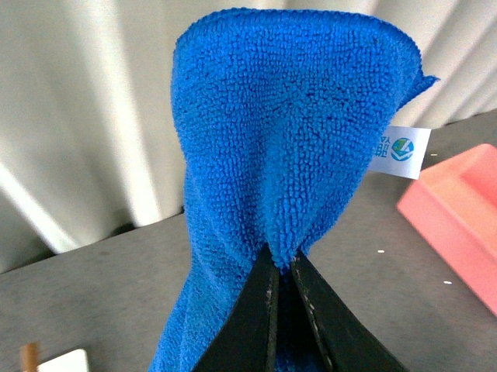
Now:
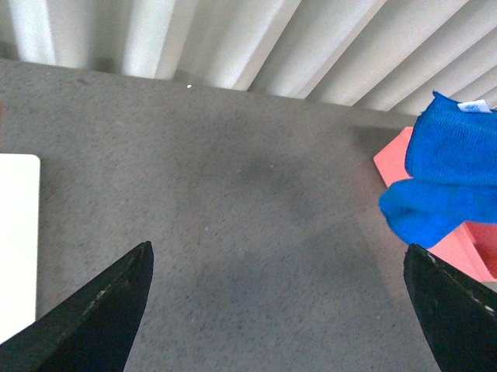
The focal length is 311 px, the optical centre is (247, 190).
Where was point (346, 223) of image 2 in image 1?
[385, 297]
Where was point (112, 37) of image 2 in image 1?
[115, 209]
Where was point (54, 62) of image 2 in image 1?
[78, 244]
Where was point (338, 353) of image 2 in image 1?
out of view
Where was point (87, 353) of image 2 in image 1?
on the gripper
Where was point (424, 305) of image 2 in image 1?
on the gripper
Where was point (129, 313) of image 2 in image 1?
on the gripper
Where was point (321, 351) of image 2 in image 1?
out of view
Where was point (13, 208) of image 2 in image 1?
out of view
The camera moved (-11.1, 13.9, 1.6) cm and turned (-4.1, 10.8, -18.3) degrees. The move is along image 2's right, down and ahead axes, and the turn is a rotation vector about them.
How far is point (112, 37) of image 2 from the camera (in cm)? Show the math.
Match in image 1: (115, 209)
Lens distortion: small
Corrected for the turn = (115, 209) rotated by (4.1, -10.8, 18.3) degrees = (44, 131)
Parallax in y = 131 − 37 = 94 px
Pixels from centre = 131 − 190 = -59 px
Depth = (focal length × move down − pixels from centre × move ahead) ÷ parallax = (311 × 13.9 − (-59) × 1.6) ÷ 94 = (4322.9 − (-94.4)) ÷ 94 = 4417.3 ÷ 94 = 47.0 cm
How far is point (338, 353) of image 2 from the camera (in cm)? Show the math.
Match in image 1: out of view, so can't triangulate
Estimated depth ≈ 43.4 cm
